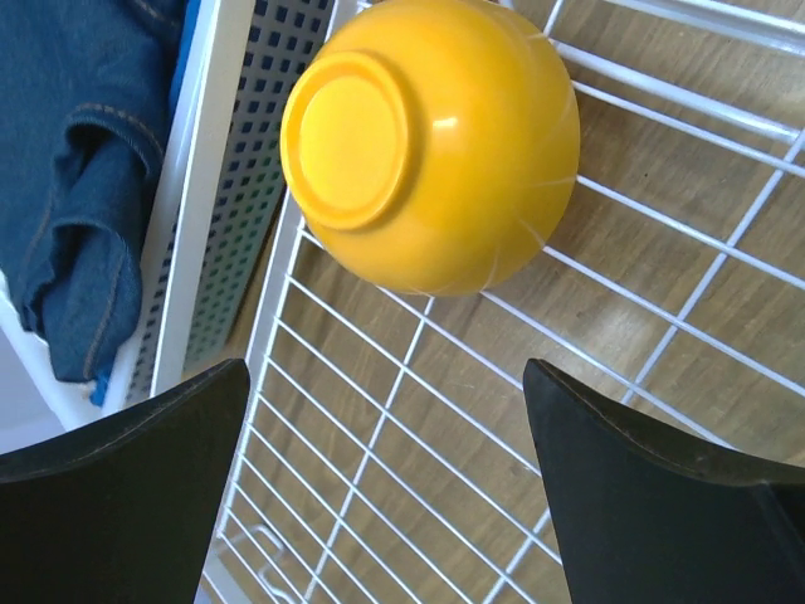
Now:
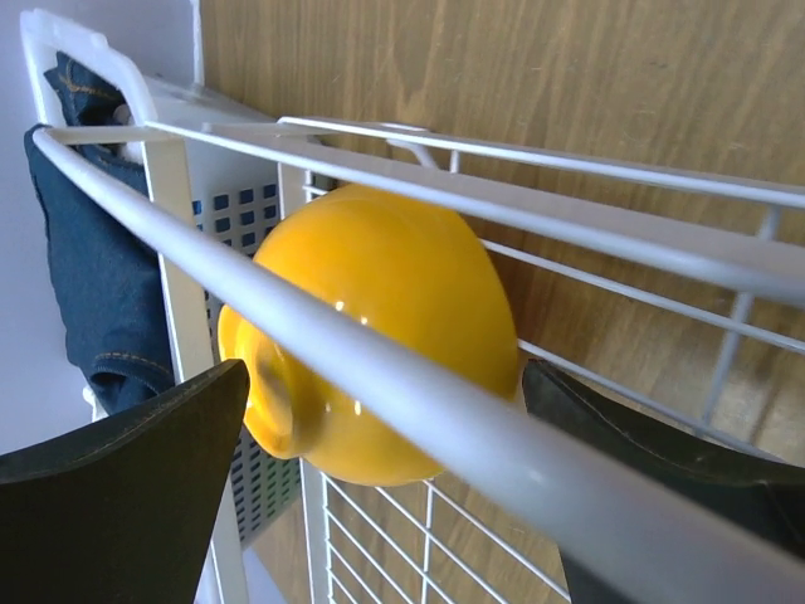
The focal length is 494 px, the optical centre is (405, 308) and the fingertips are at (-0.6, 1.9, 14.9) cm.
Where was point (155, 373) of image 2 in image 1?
[151, 146]
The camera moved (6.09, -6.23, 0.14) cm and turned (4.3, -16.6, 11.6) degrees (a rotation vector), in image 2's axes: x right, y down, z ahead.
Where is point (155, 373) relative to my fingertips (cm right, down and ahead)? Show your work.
Match in image 1: (151, 146)
Lens distortion: small
Without the rotation = (151, 146) rotated by (-4.3, 16.6, -11.6) degrees = (295, 234)
Parallax in x = 295 - 155 = 140 px
Pixels from centre = 295 - 405 = -110 px
Depth = (focal length × move right - pixels from centre × move ahead) / parallax = (494 × 6.09 - (-110) × 0.14) / 140 = (3008.46 - (-15.4)) / 140 = 3023.86 / 140 = 21.6 cm
Right of the camera ≈ -11.1 cm
Down from the camera ≈ 2.9 cm
Offset = (right, down, depth) - fingertips = (-11.1, 2.9, 21.6) - (-0.6, 1.9, 14.9) = (-10.5, 1.0, 6.7) cm
Would the fingertips close on that exact spot? no
